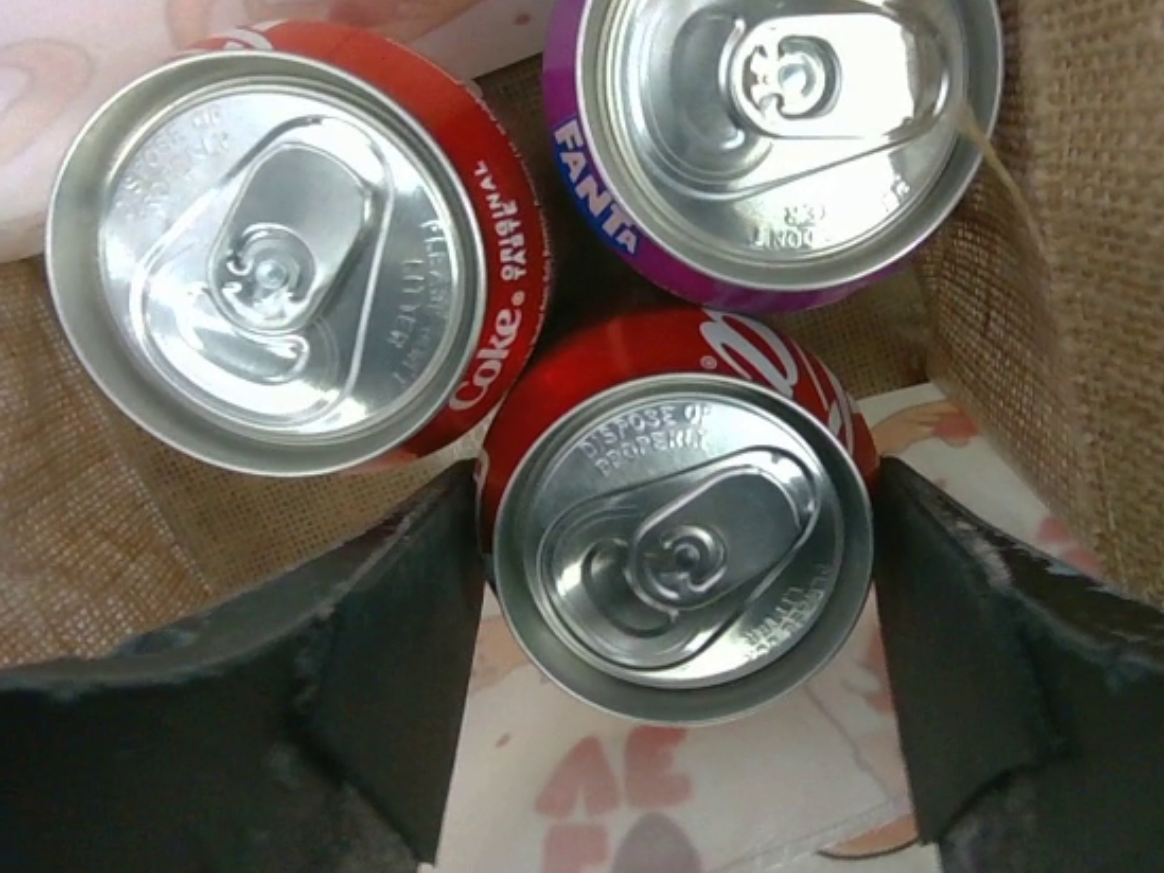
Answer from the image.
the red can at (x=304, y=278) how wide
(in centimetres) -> 6.0cm
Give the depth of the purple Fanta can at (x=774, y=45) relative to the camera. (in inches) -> 4.1in
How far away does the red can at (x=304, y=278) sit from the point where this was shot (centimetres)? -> 10.5cm
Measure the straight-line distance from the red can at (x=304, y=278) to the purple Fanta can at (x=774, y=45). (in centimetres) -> 6.7cm
